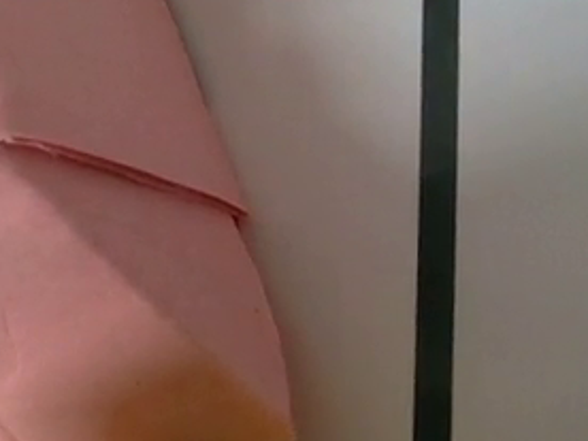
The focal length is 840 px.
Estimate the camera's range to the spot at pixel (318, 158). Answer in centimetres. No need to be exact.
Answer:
10 cm
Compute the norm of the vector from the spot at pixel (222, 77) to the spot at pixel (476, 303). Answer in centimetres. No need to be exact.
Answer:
4 cm
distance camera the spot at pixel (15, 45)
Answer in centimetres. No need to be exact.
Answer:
8 cm
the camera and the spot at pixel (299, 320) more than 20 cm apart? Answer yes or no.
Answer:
No
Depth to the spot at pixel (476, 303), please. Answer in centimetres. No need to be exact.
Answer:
9 cm
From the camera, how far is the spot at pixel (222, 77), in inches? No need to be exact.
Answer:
4 in
